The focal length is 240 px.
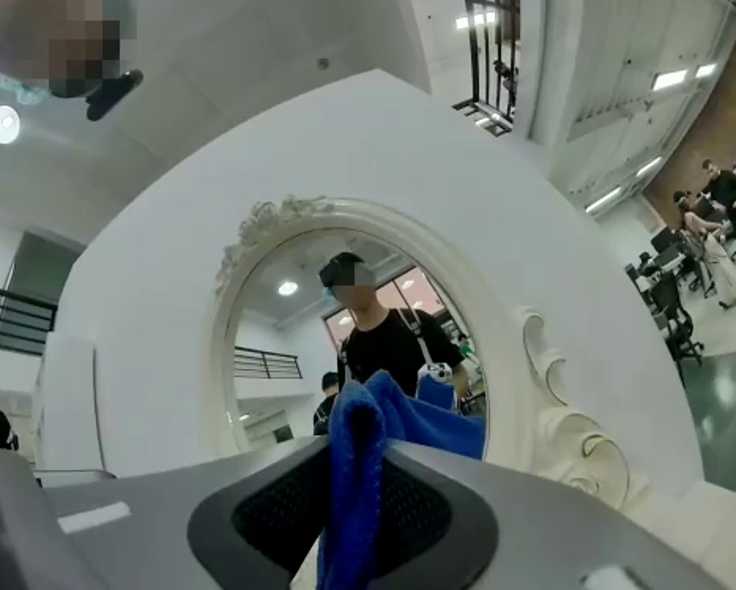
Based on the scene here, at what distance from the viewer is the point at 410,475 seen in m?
0.063

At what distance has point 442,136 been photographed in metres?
0.466

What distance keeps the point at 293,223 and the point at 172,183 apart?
3.147 feet

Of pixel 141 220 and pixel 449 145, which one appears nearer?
pixel 449 145

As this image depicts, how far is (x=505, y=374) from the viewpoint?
0.854ft

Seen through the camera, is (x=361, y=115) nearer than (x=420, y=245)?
No

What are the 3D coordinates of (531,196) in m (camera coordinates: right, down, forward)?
(0.287, -0.175, 0.366)

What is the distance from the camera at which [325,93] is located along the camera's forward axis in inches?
26.88

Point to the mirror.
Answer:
(349,349)

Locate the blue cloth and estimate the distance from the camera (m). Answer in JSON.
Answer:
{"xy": [352, 515], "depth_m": 0.070}

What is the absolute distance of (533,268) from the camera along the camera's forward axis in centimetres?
32.0

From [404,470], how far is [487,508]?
31mm

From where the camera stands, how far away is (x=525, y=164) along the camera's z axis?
39.3 cm

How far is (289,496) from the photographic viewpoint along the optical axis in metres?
0.058

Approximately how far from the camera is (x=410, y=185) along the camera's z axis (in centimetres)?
42.8

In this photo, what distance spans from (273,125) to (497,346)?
914 mm

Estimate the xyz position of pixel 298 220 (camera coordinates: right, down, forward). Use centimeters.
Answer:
(-13.1, -14.5, 43.7)

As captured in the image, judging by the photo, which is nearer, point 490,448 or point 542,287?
point 490,448

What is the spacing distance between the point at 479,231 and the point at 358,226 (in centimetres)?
20.0
